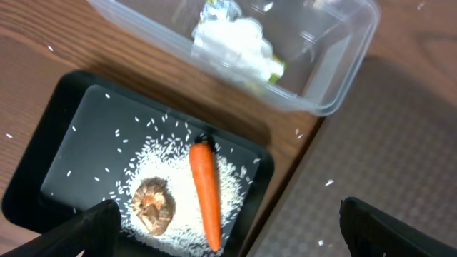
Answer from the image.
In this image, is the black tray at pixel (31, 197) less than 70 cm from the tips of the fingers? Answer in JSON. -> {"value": true}
